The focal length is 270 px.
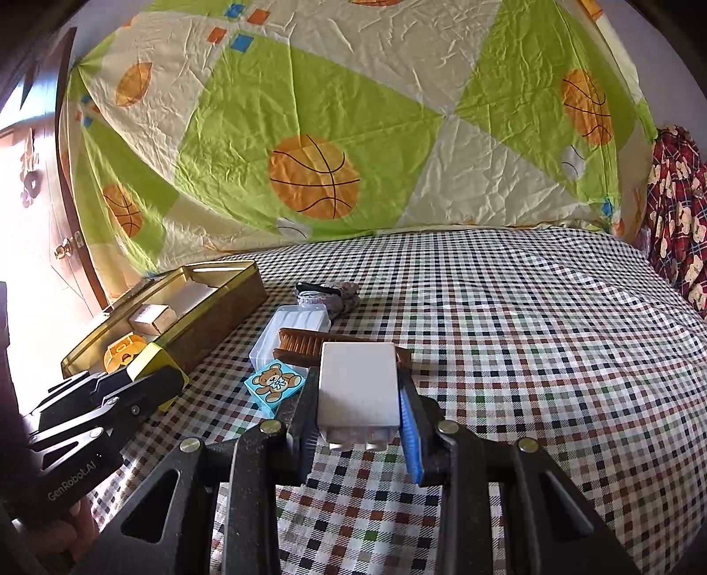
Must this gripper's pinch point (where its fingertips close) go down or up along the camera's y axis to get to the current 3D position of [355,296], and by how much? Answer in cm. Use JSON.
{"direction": "up", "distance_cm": 4.6}

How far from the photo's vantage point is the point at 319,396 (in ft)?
0.331

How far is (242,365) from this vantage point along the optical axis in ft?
0.771

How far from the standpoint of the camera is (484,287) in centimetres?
28.3

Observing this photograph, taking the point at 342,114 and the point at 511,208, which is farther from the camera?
the point at 511,208

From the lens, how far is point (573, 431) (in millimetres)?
119

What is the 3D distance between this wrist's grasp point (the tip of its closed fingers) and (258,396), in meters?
0.074

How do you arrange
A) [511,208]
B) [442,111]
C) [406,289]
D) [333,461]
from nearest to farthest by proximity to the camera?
1. [333,461]
2. [406,289]
3. [442,111]
4. [511,208]

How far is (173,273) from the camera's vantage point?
0.387 m

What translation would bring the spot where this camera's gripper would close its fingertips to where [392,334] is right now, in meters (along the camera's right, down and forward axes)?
(0.031, -0.009, 0.114)

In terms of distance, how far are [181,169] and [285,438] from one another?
1.878 ft

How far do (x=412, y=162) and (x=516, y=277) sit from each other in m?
0.244

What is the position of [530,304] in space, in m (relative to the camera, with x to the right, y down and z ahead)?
(0.182, 0.000, 0.242)

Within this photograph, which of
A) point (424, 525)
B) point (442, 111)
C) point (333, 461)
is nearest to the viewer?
point (424, 525)

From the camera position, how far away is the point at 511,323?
224 millimetres

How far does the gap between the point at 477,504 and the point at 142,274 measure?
821 millimetres

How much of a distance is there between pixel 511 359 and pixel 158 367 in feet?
0.805

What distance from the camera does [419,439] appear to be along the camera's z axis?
73mm

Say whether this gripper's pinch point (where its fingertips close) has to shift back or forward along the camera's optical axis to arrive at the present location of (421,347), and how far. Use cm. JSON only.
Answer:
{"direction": "forward", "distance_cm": 9.2}

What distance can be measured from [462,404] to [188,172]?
587 millimetres

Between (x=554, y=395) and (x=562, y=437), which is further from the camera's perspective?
(x=554, y=395)

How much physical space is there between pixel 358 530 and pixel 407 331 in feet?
0.567

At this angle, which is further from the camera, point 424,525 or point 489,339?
point 489,339

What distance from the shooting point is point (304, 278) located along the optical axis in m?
0.383

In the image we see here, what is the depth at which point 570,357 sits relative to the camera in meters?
0.171

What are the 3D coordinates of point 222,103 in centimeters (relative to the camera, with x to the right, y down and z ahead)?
(-24.3, -36.3, 34.4)

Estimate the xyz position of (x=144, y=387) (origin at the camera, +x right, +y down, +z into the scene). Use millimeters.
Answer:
(-112, 44, 106)
